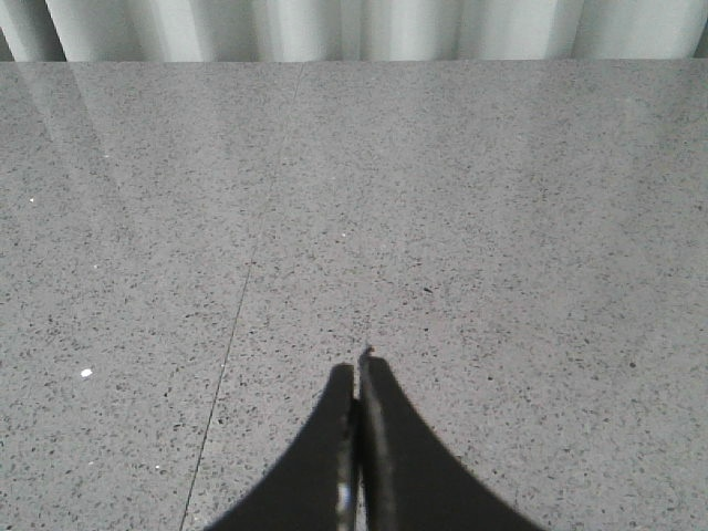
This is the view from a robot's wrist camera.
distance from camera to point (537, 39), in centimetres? Approximately 61.1 cm.
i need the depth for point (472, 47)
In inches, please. Somewhere near 25.2 in.
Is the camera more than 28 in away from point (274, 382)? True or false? false
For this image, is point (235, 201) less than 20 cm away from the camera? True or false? false
